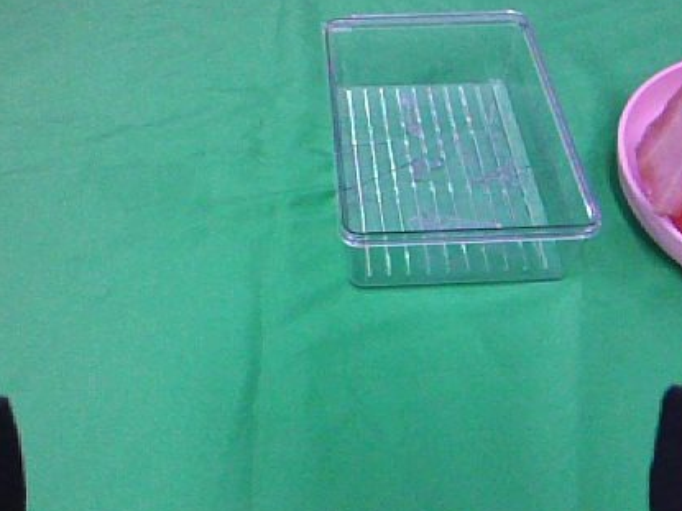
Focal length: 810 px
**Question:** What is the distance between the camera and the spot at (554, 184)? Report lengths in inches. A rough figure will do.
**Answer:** About 18 inches

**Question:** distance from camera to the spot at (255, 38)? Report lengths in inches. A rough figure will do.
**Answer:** About 23 inches

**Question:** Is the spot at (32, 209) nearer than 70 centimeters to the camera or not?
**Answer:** Yep

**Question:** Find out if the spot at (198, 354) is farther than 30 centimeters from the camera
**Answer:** Yep

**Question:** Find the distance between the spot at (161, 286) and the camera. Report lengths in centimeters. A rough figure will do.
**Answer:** About 44 centimeters

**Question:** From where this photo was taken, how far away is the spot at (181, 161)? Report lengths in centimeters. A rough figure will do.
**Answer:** About 50 centimeters

